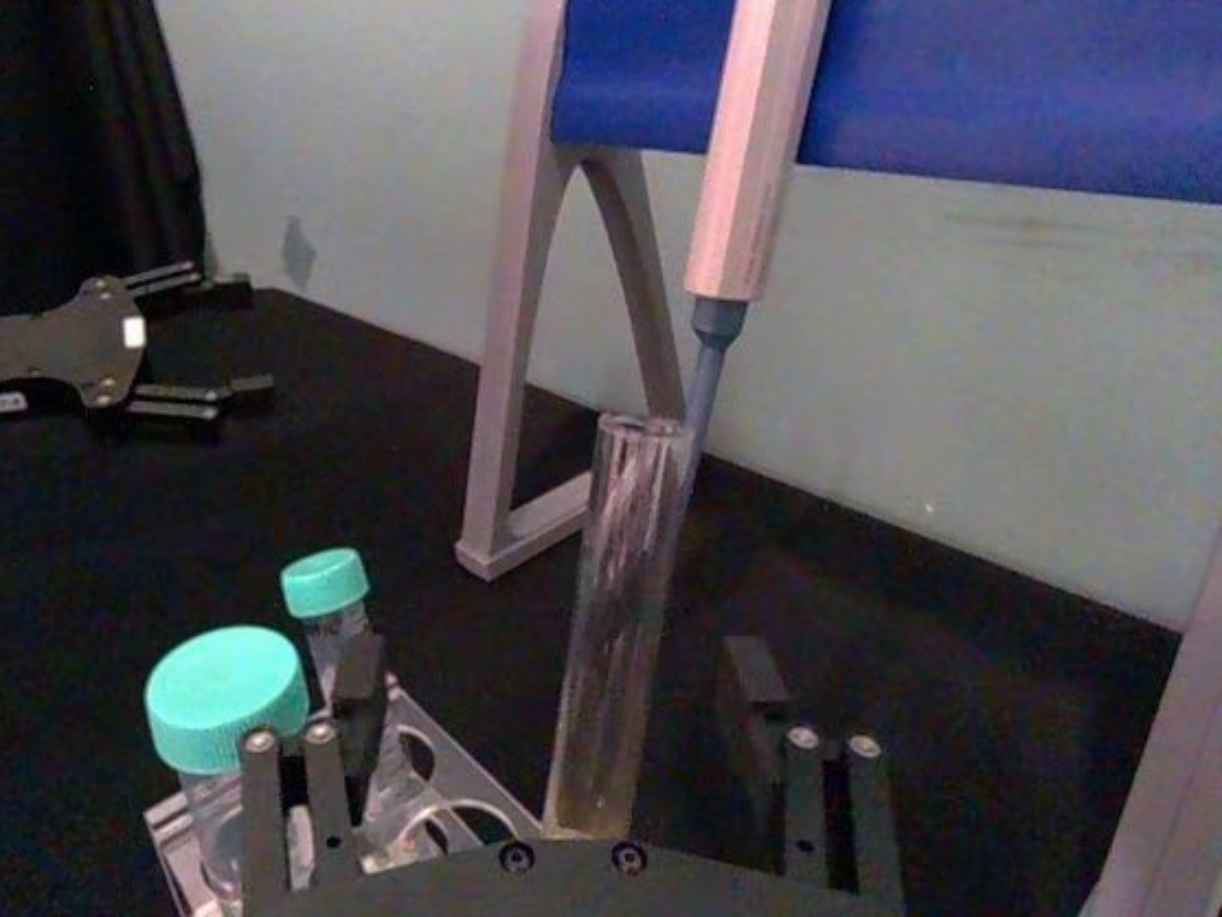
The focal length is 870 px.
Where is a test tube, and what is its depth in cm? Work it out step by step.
Pixel: (643, 450)
Opposite edges: (571, 621), (658, 634)
Apparent size = √((658 − 571)² + (634 − 621)²) = 88 px
Actual size ≈ 1.7 cm
Depth = focal length × actual size / apparent size = 870 × 1.7 / 88 = 16.8 cm
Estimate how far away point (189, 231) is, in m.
0.994
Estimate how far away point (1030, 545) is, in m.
0.397
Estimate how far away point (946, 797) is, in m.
0.292
